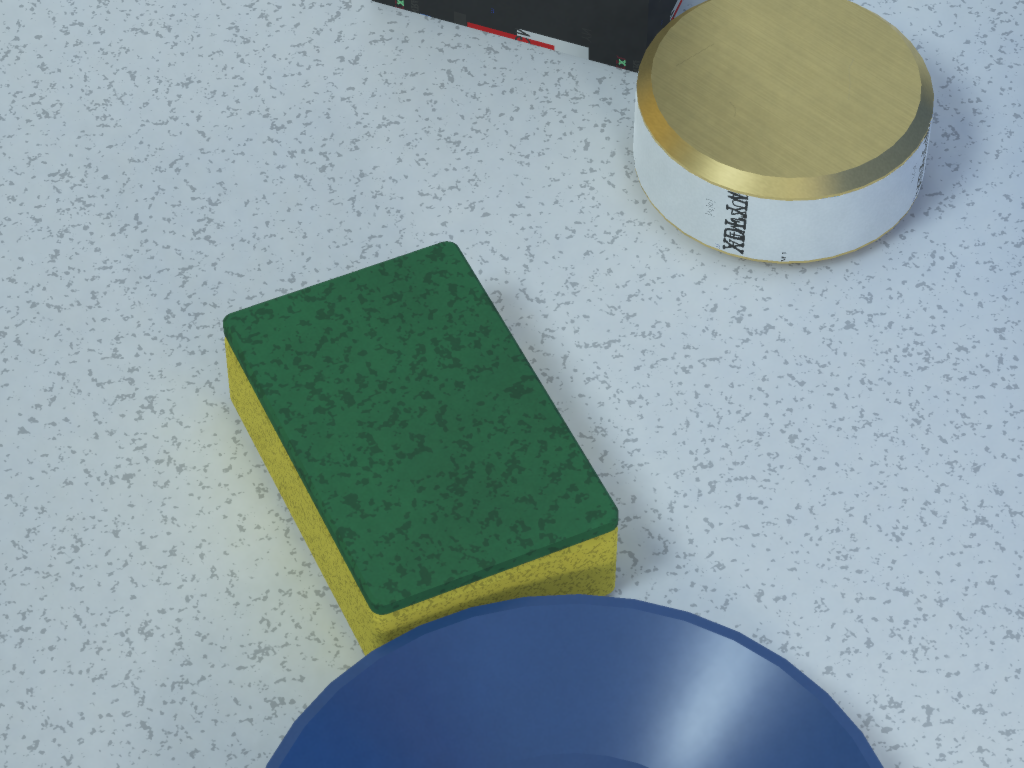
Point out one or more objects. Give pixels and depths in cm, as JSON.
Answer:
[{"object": "sponge", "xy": [417, 446], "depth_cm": 82.1}]

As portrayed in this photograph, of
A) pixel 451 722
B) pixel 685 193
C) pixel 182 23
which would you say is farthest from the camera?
pixel 182 23

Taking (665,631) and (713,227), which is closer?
(665,631)

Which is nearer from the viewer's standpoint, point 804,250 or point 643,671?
point 643,671

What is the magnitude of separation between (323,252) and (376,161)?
3.9cm

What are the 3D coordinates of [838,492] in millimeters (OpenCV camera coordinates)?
(88, 29, 856)

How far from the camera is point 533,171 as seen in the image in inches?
36.66

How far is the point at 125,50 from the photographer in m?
0.963

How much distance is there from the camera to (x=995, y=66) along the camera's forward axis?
960 mm

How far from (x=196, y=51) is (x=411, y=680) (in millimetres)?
253

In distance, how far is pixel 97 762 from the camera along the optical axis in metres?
0.799

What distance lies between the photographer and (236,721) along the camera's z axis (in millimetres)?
808

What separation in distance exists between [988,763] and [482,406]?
0.159 metres

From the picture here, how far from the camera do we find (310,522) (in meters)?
0.827

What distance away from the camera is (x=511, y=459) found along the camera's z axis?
81.9 centimetres

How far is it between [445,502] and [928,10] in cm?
26.3

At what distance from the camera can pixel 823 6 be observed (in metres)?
0.926

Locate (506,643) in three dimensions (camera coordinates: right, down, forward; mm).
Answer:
(-1, 65, 800)
